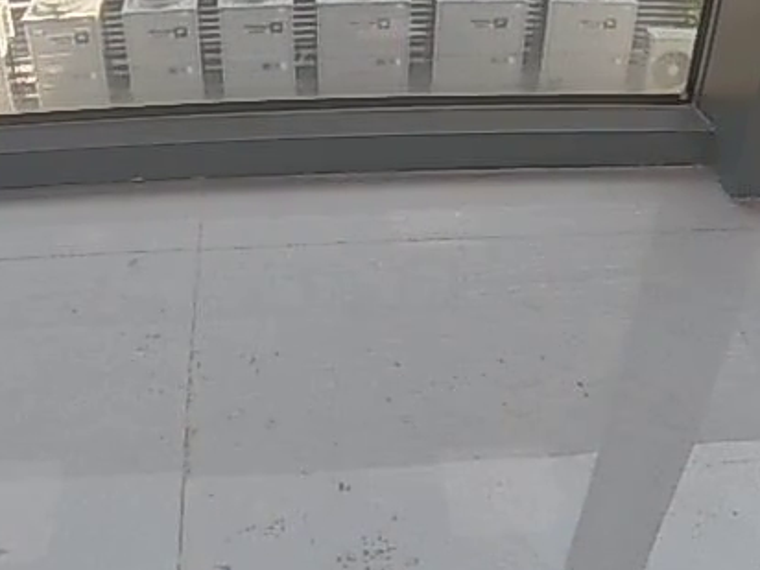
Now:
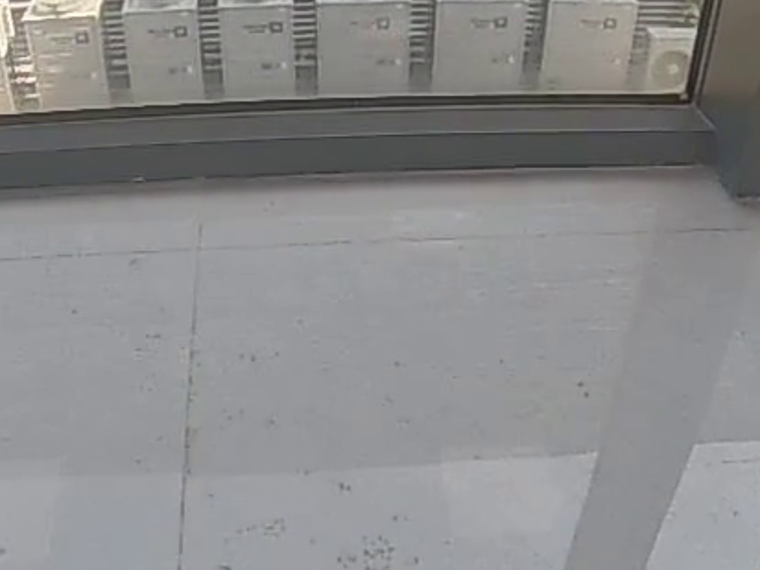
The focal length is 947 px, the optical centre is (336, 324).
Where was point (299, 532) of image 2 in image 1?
[299, 532]
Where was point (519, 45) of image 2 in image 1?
[519, 45]
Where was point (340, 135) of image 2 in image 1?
[339, 135]
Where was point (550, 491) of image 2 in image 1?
[549, 491]
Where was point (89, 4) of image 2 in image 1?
[89, 4]
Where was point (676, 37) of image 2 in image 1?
[675, 38]
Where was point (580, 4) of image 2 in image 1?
[579, 5]
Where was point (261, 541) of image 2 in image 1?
[260, 541]
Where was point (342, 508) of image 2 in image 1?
[341, 508]
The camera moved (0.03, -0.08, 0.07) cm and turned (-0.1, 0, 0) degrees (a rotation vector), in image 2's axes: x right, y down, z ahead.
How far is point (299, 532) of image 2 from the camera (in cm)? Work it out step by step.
Same point in image 1: (299, 532)
Lens distortion: small
Without the rotation = (299, 532) rotated by (0.1, 0, 0) degrees = (299, 530)
Disparity in y = 530 - 532 = -2 px, too small to triangulate
Depth ~ 73.0 cm
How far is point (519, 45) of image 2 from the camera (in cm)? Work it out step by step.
Same point in image 1: (519, 45)
Lens distortion: too large to triangulate
Depth ~ 106.9 cm
